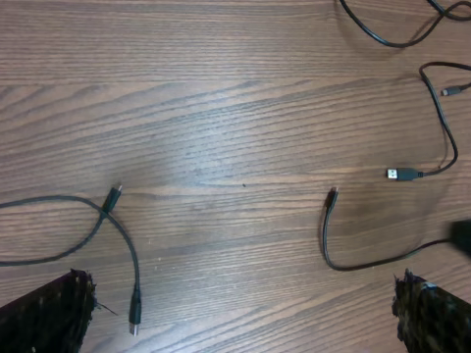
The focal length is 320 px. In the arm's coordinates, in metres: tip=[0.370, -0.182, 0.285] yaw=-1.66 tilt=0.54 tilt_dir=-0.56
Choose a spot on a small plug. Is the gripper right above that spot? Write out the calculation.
Small plug: at (401, 175)
Spot straight below the gripper: (181, 210)
Error right in the picture ≈ 0.304 m
Error up in the picture ≈ 0.048 m
Picture right, in the arm's axes = (cos(yaw), sin(yaw)) = (cos(-1.66), sin(-1.66)) = (-0.089, -0.996)
Picture up, in the arm's axes = (-sin(yaw), cos(yaw)) = (0.996, -0.089)
Move = error right · picture right + error up · picture up = 0.304 · (-0.089, -0.996) + 0.048 · (0.996, -0.089) = (0.021, -0.307) m
New position = tip + move = (0.370, -0.182) + (0.021, -0.307) = (0.391, -0.489) m
Length of the move = √(0.021² + (-0.307)²) = 0.308 m
Lined up (within 0.02 m)? 0.308 ≥ 0.02, so no
